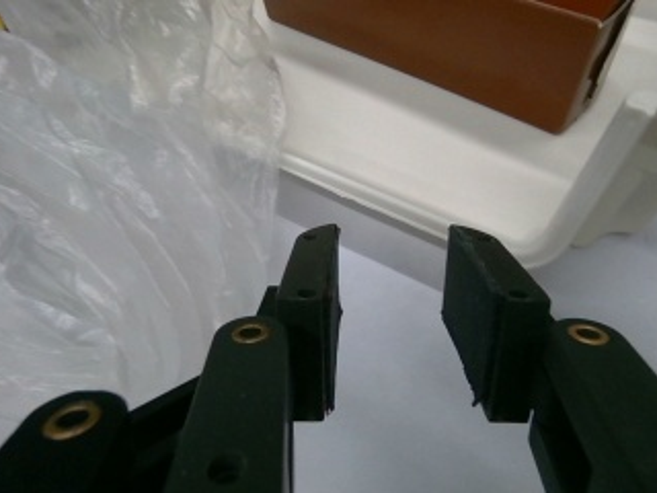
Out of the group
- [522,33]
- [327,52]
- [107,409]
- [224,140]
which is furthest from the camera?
[327,52]

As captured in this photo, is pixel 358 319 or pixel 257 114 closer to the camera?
pixel 358 319

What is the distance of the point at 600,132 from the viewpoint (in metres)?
0.19

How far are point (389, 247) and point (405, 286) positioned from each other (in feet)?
0.06

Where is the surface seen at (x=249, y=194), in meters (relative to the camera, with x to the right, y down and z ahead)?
(-0.035, -0.023, 0.202)

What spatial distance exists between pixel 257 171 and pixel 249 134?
0.02m

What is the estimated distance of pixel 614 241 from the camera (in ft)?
0.55

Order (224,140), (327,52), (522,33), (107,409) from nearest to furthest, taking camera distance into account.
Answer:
(107,409), (522,33), (224,140), (327,52)

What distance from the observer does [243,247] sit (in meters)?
0.20

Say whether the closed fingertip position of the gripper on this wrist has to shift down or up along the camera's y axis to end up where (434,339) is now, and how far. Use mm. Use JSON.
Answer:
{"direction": "down", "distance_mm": 28}

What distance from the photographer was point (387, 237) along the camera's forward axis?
18.6cm

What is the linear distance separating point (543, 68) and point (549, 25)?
0.02m

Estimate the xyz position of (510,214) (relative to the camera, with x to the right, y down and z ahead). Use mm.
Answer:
(75, -13, 180)

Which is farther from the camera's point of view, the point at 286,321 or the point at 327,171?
the point at 327,171

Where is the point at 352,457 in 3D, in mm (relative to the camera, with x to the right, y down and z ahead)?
(8, 71, 150)

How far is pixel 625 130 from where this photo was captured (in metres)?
0.10

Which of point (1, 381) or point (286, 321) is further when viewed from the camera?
point (1, 381)

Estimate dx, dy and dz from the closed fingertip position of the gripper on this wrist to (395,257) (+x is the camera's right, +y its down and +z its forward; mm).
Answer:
(12, -2, 69)

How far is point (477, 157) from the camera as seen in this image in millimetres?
196

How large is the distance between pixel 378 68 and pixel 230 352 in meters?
0.21

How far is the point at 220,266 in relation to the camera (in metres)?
0.20

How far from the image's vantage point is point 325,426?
157 mm

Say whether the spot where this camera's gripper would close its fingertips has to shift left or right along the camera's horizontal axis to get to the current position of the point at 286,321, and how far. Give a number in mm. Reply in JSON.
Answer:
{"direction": "left", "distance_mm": 22}

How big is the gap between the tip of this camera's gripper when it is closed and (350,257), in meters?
0.07

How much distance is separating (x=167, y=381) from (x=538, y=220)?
163 millimetres

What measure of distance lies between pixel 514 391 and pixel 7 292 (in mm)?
217

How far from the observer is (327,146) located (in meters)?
0.21
